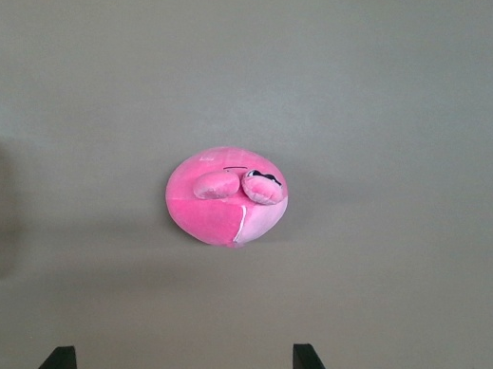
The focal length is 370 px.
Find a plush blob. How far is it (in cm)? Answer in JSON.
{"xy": [227, 193], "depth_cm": 46.4}
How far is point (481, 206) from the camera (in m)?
0.65
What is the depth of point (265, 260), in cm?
66.7
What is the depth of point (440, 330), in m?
0.69
